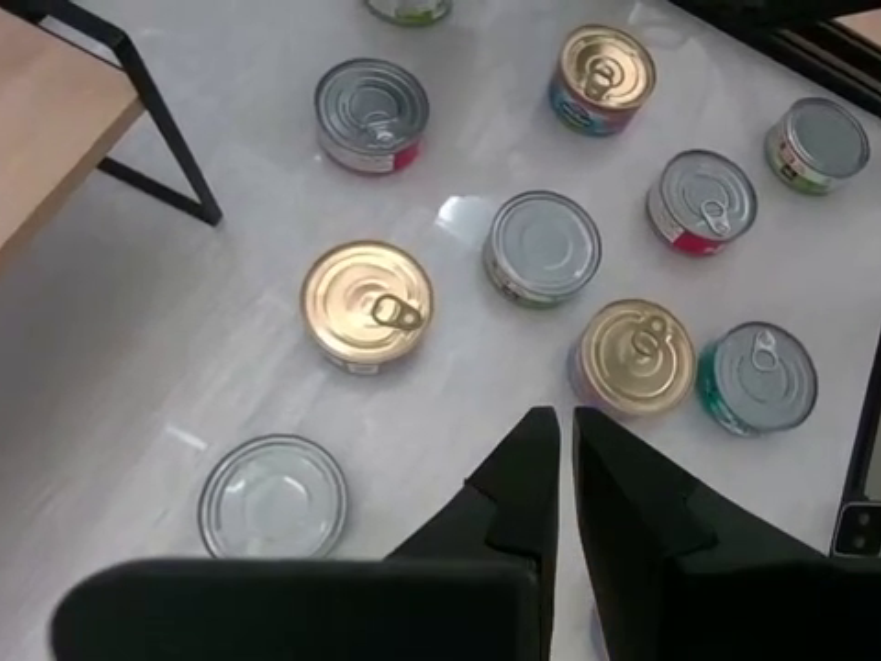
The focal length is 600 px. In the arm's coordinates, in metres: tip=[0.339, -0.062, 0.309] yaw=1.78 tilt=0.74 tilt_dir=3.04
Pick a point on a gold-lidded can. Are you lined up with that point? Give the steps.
Gold-lidded can: at (369, 285)
Where the gripper would land, going straight down: (394, 522)
Error right in the image ≈ -0.029 m
Error up in the image ≈ 0.149 m
Image right, in the arm's axes = (cos(yaw), sin(yaw)) = (cos(1.78), sin(1.78)) = (-0.208, 0.978)
Image up, in the arm's axes = (-sin(yaw), cos(yaw)) = (-0.978, -0.208)
Move = error right × image right + error up × image up = -0.029 × (-0.208, 0.978) + 0.149 × (-0.978, -0.208) = (-0.140, -0.059) m
Goal = tip + move = (0.339, -0.062) + (-0.140, -0.059) = (0.199, -0.121) m
Length of the move = √((-0.140)² + (-0.059)²) = 0.152 m
Lined up (within 0.02 m)? 0.152 ≥ 0.02, so no
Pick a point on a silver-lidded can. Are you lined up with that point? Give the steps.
Silver-lidded can: at (544, 248)
Where the gripper would land, going straight down: (394, 522)
Error right in the image ≈ 0.095 m
Error up in the image ≈ 0.193 m
Image right, in the arm's axes = (cos(yaw), sin(yaw)) = (cos(1.78), sin(1.78)) = (-0.208, 0.978)
Image up, in the arm's axes = (-sin(yaw), cos(yaw)) = (-0.978, -0.208)
Move = error right × image right + error up × image up = 0.095 × (-0.208, 0.978) + 0.193 × (-0.978, -0.208) = (-0.209, 0.053) m
Goal = tip + move = (0.339, -0.062) + (-0.209, 0.053) = (0.130, -0.009) m
Length of the move = √((-0.209)² + 0.053²) = 0.216 m
Lined up (within 0.02 m)? 0.216 ≥ 0.02, so no
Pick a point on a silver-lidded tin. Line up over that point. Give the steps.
Silver-lidded tin: at (703, 199)
Where the gripper would land, going straight down: (394, 522)
Error right in the image ≈ 0.235 m
Error up in the image ≈ 0.256 m
Image right, in the arm's axes = (cos(yaw), sin(yaw)) = (cos(1.78), sin(1.78)) = (-0.208, 0.978)
Image up, in the arm's axes = (-sin(yaw), cos(yaw)) = (-0.978, -0.208)
Move = error right × image right + error up × image up = 0.235 × (-0.208, 0.978) + 0.256 × (-0.978, -0.208) = (-0.299, 0.177) m
Goal = tip + move = (0.339, -0.062) + (-0.299, 0.177) = (0.040, 0.115) m
Length of the move = √((-0.299)² + 0.177²) = 0.347 m
Lined up already (within 0.02 m)? 0.347 ≥ 0.02, so no
